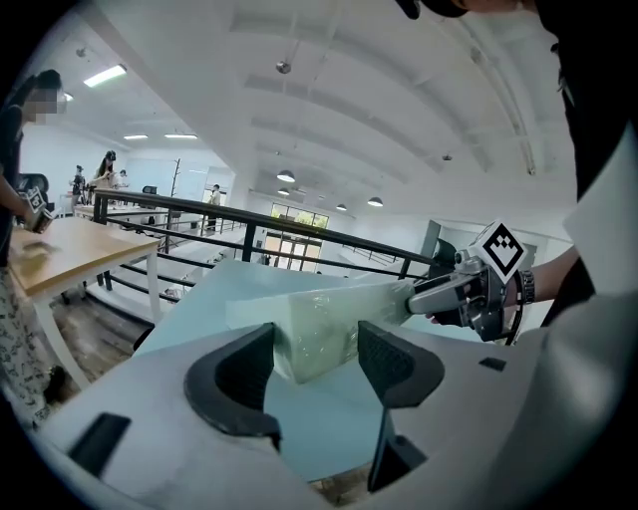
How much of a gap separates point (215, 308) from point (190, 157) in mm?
5925

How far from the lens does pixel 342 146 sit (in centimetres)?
404.6

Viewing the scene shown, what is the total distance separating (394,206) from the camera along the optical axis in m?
5.648

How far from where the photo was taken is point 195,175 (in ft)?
12.347

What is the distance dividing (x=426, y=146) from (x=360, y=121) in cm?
188.6

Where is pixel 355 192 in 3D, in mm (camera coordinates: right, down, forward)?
(1771, -2688, 6524)

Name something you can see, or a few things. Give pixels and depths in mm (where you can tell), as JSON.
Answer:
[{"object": "table", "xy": [210, 300], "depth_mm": 368}, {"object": "box", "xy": [319, 324]}]

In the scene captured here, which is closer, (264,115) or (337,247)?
(264,115)

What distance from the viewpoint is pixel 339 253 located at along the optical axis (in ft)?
26.959

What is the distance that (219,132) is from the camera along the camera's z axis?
232.0 centimetres

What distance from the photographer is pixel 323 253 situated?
8118mm

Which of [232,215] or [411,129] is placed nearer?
[232,215]

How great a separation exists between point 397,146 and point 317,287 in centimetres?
461.1

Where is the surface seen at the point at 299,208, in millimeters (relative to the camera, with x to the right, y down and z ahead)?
(-769, -1897, 6527)

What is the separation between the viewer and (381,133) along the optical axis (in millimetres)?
2960

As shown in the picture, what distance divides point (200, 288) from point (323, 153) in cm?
541.4

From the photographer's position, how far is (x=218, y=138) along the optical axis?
2.407 m

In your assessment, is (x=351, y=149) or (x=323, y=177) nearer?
(x=351, y=149)
